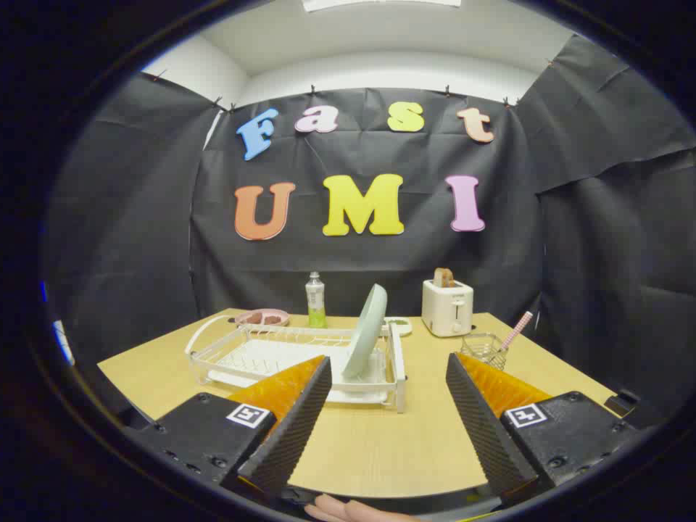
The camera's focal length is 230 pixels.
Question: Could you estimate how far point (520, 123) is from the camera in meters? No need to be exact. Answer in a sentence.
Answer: From the viewpoint of this photo, point (520, 123) is 0.81 metres away.

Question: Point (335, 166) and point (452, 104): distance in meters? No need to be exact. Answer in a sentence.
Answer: The segment joining point (335, 166) and point (452, 104) has a length of 0.81 metres.

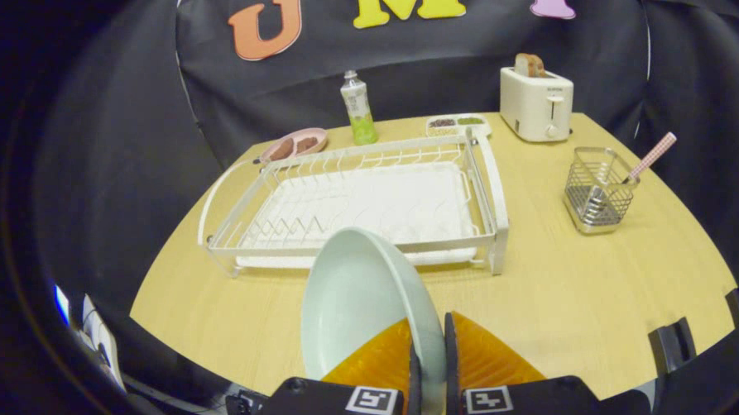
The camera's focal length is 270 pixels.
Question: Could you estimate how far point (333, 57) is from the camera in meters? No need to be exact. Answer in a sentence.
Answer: From the viewpoint of this photo, point (333, 57) is 0.72 metres away.

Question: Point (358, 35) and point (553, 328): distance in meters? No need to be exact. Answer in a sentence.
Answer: The segment joining point (358, 35) and point (553, 328) has a length of 0.91 metres.

